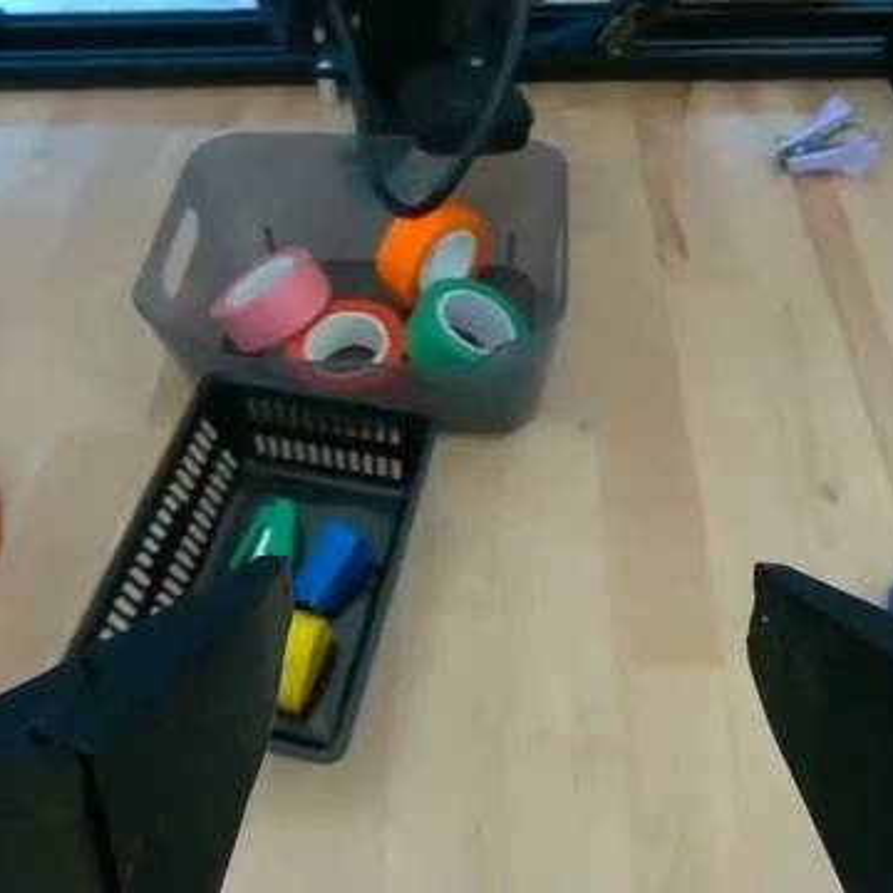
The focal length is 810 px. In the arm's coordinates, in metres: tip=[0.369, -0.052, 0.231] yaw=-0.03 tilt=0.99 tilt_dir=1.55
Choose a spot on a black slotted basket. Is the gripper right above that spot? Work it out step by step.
Black slotted basket: pixel (269, 445)
Going straight down, the gripper lands at: (476, 886)
Offset right in the image ~ -0.097 m
Offset up in the image ~ 0.188 m
Image right, in the arm's axes = (cos(yaw), sin(yaw)) = (cos(-0.03), sin(-0.03)) = (1.000, -0.030)
Image up, in the arm's axes = (-sin(yaw), cos(yaw)) = (0.030, 1.000)
Move = offset right * image right + offset up * image up = -0.097 * (1.000, -0.030) + 0.188 * (0.030, 1.000) = (-0.091, 0.191) m
Goal = tip + move = (0.369, -0.052) + (-0.091, 0.191) = (0.278, 0.139) m
Length of the move = sqrt((-0.091)**2 + 0.191**2) = 0.212 m
Lined up (within 0.02 m)? 0.212 >= 0.02, so no
